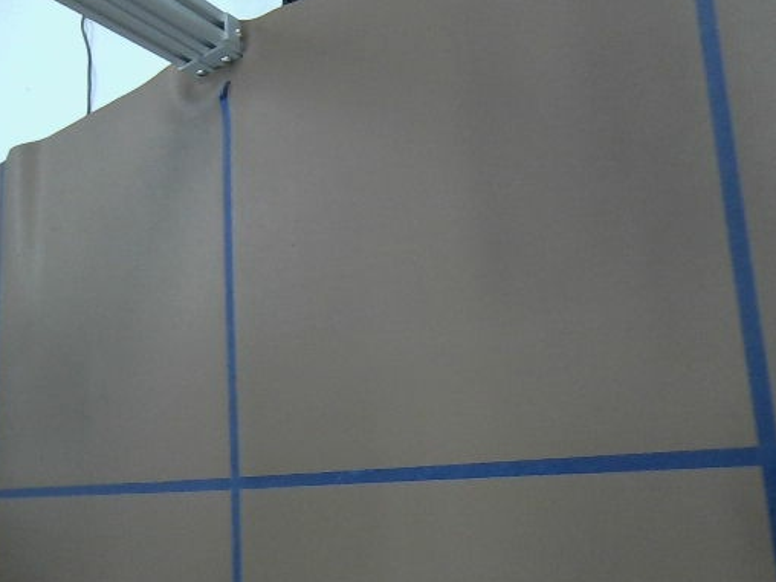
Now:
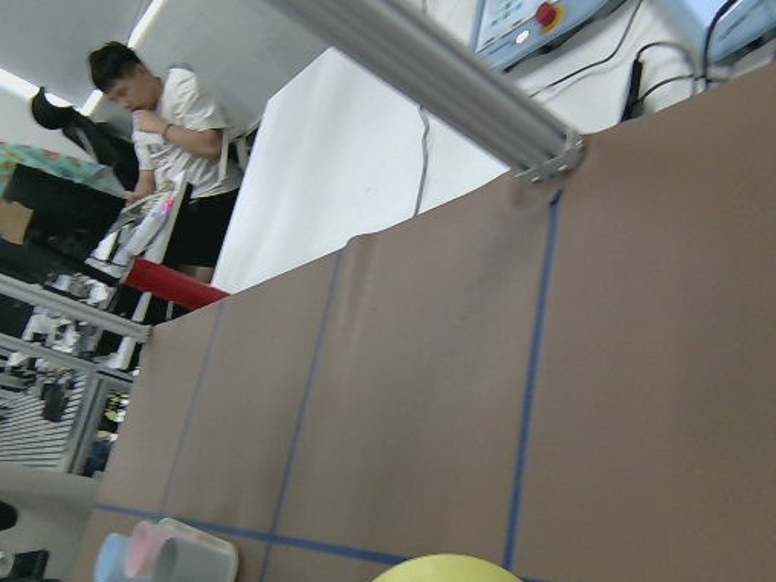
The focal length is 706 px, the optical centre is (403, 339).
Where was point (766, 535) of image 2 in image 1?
[442, 394]
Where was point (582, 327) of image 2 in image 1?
[269, 225]
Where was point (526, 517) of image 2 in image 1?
[244, 419]
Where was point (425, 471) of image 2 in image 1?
[140, 393]
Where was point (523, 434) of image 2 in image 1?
[229, 340]
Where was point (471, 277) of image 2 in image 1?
[153, 183]
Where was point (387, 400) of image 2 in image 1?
[87, 327]
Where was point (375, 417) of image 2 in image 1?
[77, 347]
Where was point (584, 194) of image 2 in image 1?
[252, 86]
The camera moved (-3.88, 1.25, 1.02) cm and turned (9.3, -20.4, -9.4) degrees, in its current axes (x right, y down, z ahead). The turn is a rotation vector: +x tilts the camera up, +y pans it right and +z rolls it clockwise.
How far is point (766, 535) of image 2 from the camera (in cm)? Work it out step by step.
Same point in image 1: (442, 394)
Lens distortion: small
Without the rotation = (442, 394) rotated by (-9.3, 20.4, 9.4) degrees = (694, 552)
Parallax in x = 694 - 766 = -72 px
Pixels from centre = 694 - 403 = 291 px
Depth = (focal length * move right - pixels from centre * move ahead) / parallax = (706 * (-3.88) - 291 * 1.02) / (-72) = (-2739.28 - 296.82) / (-72) = -3036.1 / (-72) = 42.2 cm
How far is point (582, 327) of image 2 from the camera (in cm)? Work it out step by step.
Same point in image 1: (269, 225)
Lens distortion: small
Without the rotation = (269, 225) rotated by (-9.3, 20.4, 9.4) degrees = (533, 342)
Parallax in x = 533 - 582 = -49 px
Pixels from centre = 533 - 403 = 130 px
Depth = (focal length * move right - pixels from centre * move ahead) / parallax = (706 * (-3.88) - 130 * 1.02) / (-49) = (-2739.28 - 132.6) / (-49) = -2871.88 / (-49) = 58.6 cm
